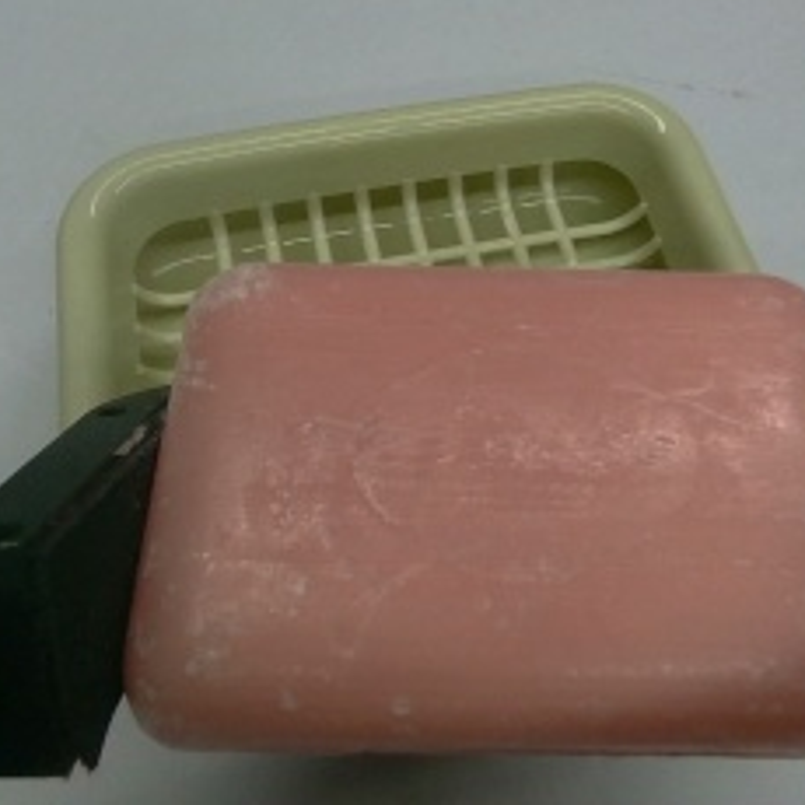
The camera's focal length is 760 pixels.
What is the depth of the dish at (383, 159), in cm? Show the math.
Actual size ≈ 12.2 cm
Edges: (57, 298), (702, 150)
Size in the image = √((702 − 57)² + (298 − 150)²) = 662 px
Distance from the camera = focal length × actual size ÷ size in the image = 760 × 12.2 ÷ 662 = 14.0 cm
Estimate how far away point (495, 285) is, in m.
0.076
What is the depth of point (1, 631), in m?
0.061
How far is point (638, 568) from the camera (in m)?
0.064
